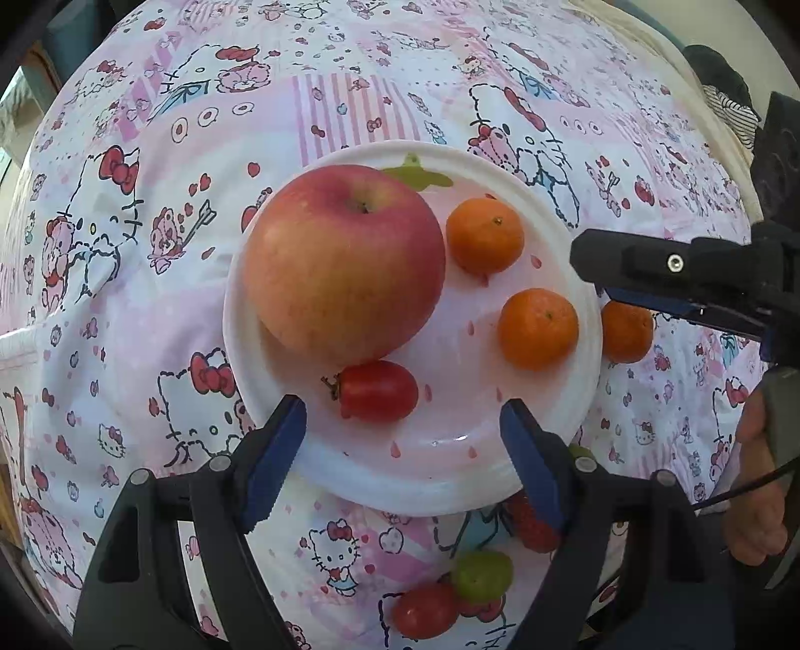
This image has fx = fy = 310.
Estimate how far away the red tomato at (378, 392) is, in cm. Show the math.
Real size ≈ 3.5 cm
Endpoints: (339, 401), (416, 384)
Apparent size = sqrt((416 - 339)^2 + (401 - 384)^2) = 79 px
Distance = focal length * real size / apparent size = 310 * 3.5 / 79 = 13.7 cm
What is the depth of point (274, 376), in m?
0.123
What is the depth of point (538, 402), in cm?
15.3
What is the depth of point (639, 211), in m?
0.205
